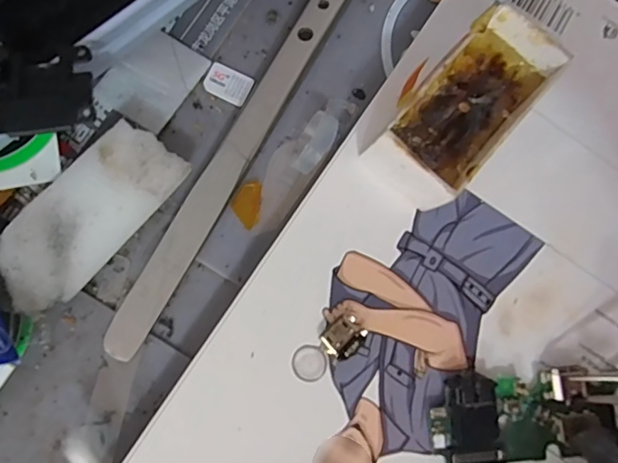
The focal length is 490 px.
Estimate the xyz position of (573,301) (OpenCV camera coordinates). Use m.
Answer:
(0.062, 0.016, 0.130)

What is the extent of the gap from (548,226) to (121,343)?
0.107m

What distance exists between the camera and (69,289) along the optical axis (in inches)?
3.97

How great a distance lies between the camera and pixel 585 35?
0.147 metres

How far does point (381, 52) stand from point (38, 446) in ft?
0.433

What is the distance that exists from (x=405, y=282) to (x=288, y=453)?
0.046 m

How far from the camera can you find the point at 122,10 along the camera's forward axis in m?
0.094

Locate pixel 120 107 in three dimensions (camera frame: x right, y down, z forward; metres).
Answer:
(-0.049, -0.032, 0.120)

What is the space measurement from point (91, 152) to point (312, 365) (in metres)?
0.068

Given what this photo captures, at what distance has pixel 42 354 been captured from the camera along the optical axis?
106 millimetres

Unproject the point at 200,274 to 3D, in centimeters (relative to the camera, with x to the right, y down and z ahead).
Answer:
(-2.7, 1.0, 11.9)

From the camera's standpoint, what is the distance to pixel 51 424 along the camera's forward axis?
10.5cm

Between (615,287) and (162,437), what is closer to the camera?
(162,437)

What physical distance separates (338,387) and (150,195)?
6.0cm

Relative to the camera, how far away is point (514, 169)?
0.133 meters

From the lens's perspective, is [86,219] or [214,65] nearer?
[86,219]

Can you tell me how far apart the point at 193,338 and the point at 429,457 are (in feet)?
0.189

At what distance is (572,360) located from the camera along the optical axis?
0.416ft

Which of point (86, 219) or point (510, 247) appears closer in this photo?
point (86, 219)

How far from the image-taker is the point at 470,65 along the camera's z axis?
122 millimetres

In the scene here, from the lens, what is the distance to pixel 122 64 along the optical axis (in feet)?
0.354
